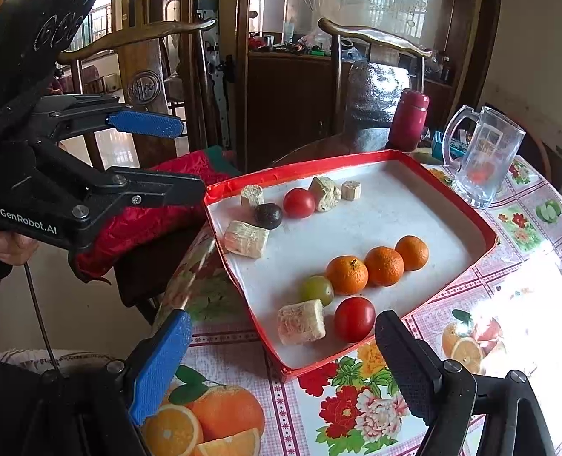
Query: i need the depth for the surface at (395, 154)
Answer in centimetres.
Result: Roughly 36.3 centimetres from the viewpoint.
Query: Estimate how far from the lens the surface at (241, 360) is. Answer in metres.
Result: It's about 0.170 metres away.
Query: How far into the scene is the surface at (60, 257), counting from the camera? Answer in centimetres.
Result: Estimated at 101.2 centimetres.
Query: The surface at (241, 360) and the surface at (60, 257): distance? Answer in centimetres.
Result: roughly 141.1 centimetres
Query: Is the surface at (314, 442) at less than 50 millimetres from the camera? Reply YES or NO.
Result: NO
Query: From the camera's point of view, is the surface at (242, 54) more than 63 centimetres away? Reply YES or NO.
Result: YES
